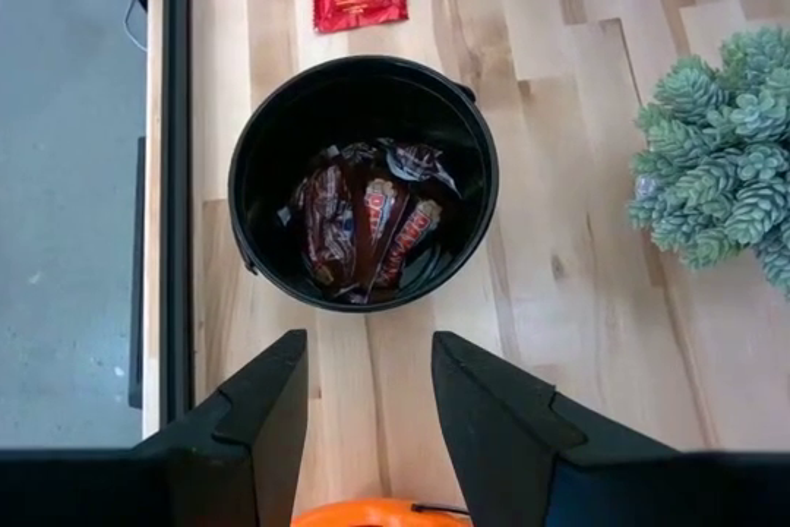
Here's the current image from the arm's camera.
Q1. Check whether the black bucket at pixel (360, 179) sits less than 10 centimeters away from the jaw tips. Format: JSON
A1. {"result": false}

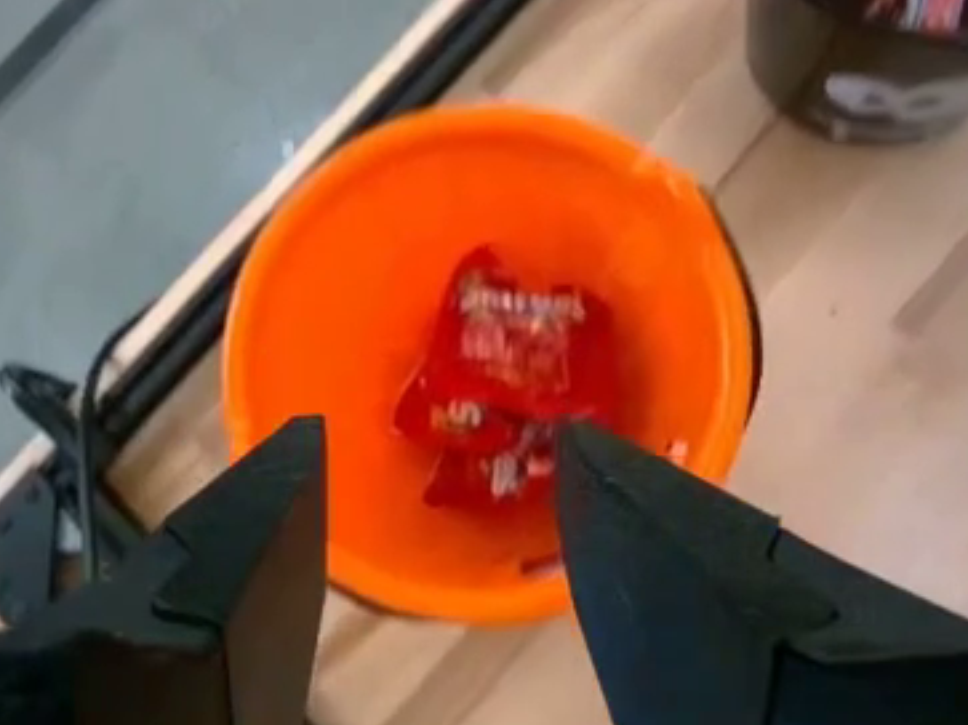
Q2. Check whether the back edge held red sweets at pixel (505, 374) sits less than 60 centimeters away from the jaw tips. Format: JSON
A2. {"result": true}

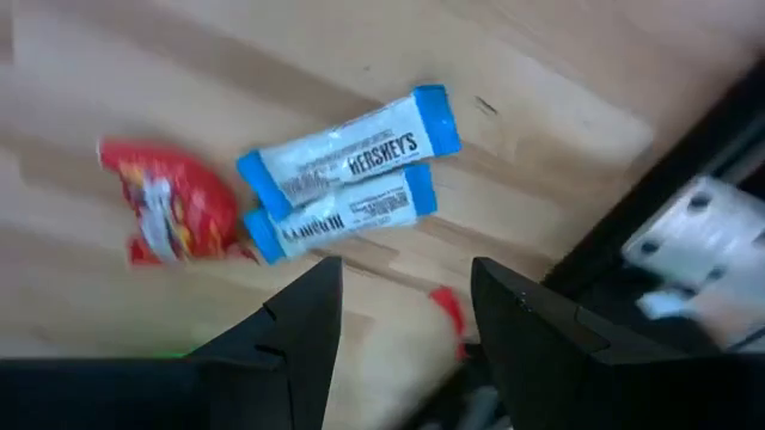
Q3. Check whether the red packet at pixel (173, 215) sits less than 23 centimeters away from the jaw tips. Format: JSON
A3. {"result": true}

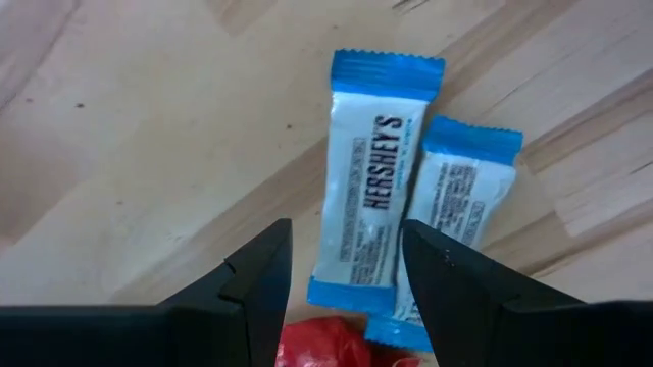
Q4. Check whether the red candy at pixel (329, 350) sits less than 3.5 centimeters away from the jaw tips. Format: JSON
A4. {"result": false}

